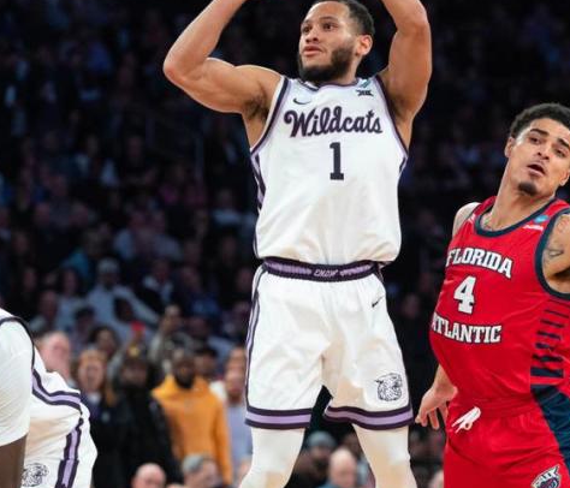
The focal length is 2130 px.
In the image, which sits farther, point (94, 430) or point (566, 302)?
point (94, 430)

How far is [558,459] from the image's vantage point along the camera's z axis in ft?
27.0

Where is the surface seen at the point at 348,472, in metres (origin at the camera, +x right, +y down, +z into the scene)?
(0.49, 1.76, 16.31)

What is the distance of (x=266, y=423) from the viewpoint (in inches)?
332

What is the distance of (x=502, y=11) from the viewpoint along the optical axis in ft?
84.9

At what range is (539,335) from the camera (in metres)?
8.28

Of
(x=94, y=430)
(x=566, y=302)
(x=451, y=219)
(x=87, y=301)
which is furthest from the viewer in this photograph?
(x=451, y=219)

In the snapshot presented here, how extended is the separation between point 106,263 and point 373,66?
23.4ft

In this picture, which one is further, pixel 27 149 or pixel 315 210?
pixel 27 149

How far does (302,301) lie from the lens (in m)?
8.38

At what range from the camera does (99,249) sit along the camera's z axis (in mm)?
19265

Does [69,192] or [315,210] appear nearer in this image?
[315,210]

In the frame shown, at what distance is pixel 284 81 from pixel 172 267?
449 inches

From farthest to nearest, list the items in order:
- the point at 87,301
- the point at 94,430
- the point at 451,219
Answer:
the point at 451,219, the point at 87,301, the point at 94,430

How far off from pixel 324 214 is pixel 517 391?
103 centimetres

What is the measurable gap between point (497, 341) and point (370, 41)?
1363 millimetres

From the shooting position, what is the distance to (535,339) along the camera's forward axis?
828cm

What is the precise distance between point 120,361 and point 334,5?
790 centimetres

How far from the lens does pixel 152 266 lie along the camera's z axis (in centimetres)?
1938

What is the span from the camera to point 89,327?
17.5 meters

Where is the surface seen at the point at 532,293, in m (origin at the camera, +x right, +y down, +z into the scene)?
(0.96, 0.19, 8.28)

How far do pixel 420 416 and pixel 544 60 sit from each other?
17.2 m

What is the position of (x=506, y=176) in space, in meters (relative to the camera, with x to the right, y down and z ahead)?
(0.88, -0.27, 8.49)
